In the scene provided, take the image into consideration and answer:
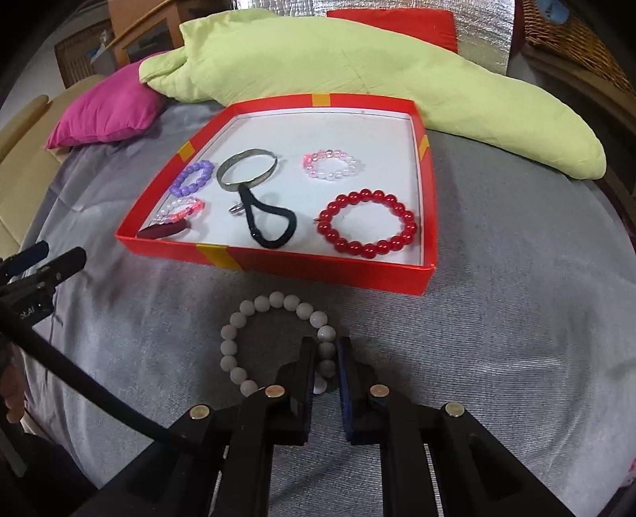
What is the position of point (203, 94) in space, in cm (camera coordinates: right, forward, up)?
(-20.4, 29.2, 32.2)

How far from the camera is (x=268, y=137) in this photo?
24.6 cm

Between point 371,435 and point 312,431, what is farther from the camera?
point 312,431

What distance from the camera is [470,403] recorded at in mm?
100

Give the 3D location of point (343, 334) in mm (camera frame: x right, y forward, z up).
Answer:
(12, 128, -29)

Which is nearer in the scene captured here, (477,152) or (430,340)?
(430,340)

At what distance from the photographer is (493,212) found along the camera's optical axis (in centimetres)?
16.7

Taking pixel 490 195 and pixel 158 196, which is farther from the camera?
pixel 158 196

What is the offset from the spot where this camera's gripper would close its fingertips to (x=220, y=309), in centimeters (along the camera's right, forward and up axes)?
(-6.5, 1.4, 1.9)

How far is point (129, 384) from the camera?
120 millimetres

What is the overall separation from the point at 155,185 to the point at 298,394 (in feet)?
0.835

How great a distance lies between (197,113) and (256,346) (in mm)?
466

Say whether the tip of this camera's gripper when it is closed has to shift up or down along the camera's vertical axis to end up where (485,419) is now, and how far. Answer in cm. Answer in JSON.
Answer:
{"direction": "down", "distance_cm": 3.8}

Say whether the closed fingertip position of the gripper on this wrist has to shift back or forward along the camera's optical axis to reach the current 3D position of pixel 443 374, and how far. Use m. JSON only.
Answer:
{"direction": "back", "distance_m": 0.018}

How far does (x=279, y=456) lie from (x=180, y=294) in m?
0.125

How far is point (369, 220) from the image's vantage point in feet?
0.532

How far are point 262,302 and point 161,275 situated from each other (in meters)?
0.099

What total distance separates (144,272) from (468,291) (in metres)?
0.249

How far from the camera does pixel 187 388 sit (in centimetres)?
11.8

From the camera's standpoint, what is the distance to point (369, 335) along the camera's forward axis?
12.7cm

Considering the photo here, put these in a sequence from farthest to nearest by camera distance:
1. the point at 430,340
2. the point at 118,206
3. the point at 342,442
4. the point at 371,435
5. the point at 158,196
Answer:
the point at 118,206
the point at 158,196
the point at 430,340
the point at 342,442
the point at 371,435

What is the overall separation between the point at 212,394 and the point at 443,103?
36.7cm

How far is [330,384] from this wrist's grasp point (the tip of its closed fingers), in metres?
0.021

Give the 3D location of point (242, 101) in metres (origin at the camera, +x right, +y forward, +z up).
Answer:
(-0.123, 0.286, 0.275)

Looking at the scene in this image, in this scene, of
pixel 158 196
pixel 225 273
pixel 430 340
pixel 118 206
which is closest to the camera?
pixel 430 340

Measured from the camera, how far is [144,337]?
13.8cm

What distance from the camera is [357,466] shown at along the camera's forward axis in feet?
0.305
